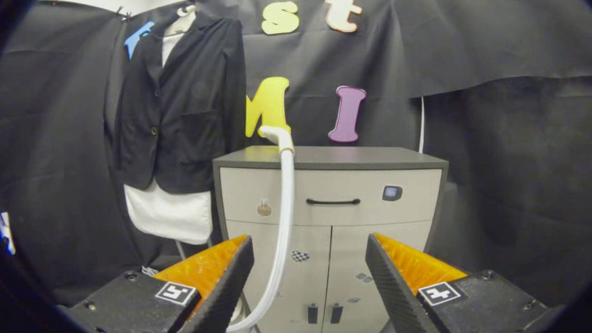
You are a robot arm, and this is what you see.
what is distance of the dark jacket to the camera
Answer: 21.2 inches.
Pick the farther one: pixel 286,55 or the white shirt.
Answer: Pixel 286,55.
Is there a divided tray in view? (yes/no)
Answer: No.
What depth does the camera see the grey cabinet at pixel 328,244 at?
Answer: 19.9 inches.
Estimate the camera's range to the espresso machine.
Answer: This photo doesn't show any espresso machine.
